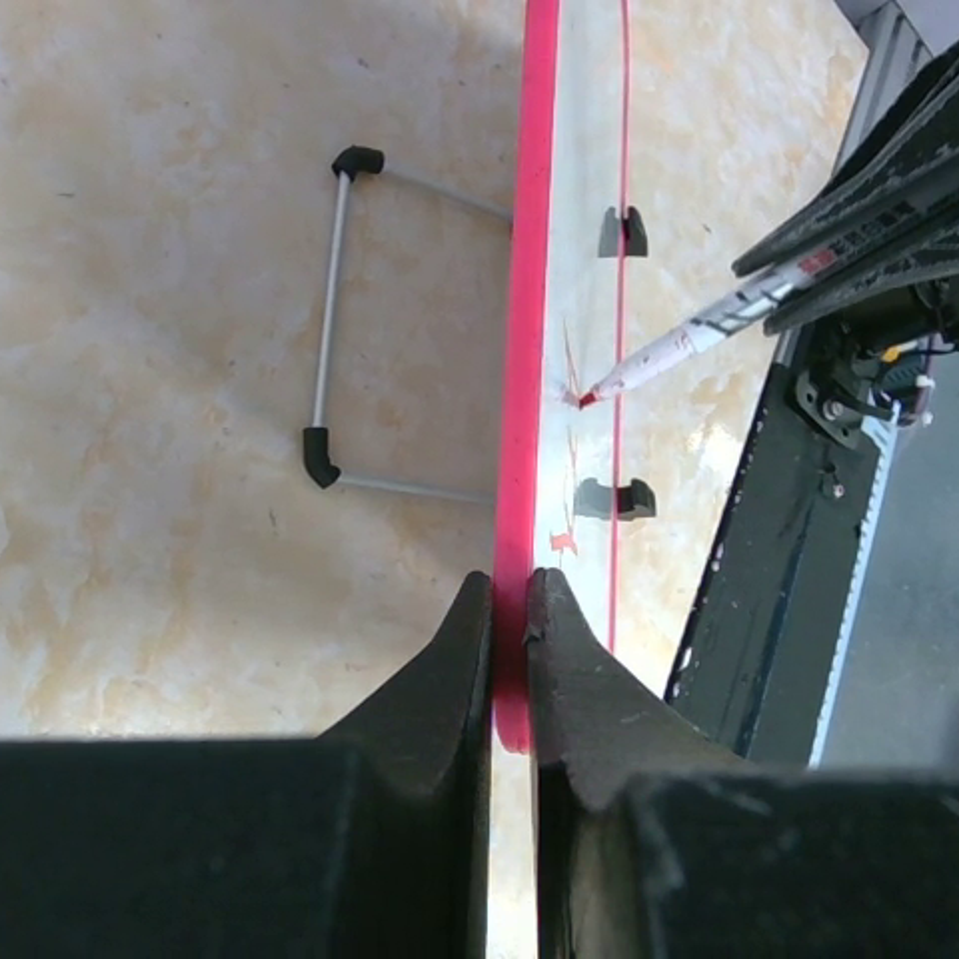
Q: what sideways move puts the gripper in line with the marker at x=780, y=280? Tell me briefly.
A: 0.066 metres right to line up with the marker at x=780, y=280.
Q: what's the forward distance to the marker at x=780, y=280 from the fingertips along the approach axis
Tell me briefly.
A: I'd say 0.097 metres.
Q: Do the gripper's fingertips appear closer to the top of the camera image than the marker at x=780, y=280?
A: No.
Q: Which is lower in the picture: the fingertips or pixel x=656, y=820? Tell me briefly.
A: In the picture, pixel x=656, y=820 appears lower than the fingertips.
